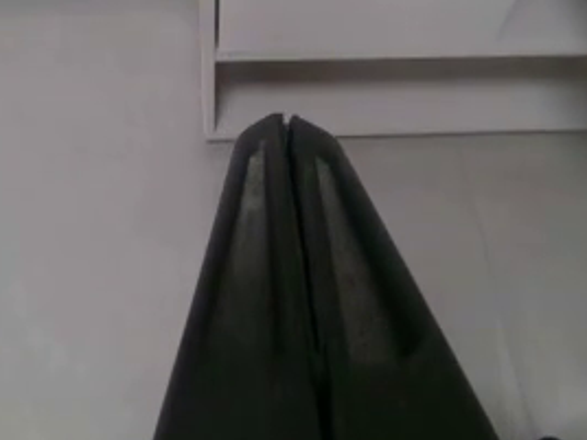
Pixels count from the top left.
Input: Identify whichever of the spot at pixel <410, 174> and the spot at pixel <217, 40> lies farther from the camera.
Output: The spot at pixel <410, 174>.
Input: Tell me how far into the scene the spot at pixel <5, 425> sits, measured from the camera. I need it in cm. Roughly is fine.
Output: About 65 centimetres.
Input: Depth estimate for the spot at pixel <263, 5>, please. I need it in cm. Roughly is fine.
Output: About 62 centimetres.
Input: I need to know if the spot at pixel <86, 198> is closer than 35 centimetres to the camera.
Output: No.
